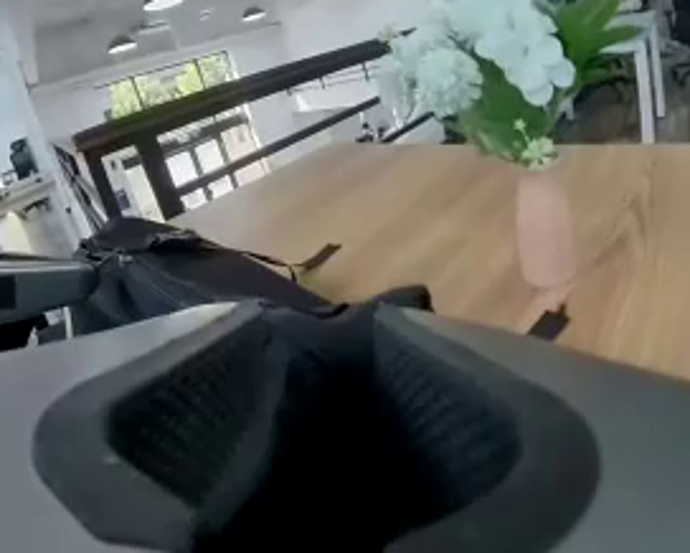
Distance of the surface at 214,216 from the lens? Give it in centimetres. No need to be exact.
roughly 80 centimetres
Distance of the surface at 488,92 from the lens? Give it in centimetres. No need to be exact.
roughly 22 centimetres
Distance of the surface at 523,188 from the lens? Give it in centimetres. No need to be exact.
roughly 33 centimetres
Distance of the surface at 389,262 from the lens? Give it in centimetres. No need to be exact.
roughly 50 centimetres
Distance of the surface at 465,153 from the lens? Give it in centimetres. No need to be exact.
roughly 73 centimetres
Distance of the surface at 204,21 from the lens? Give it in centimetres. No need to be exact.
roughly 445 centimetres
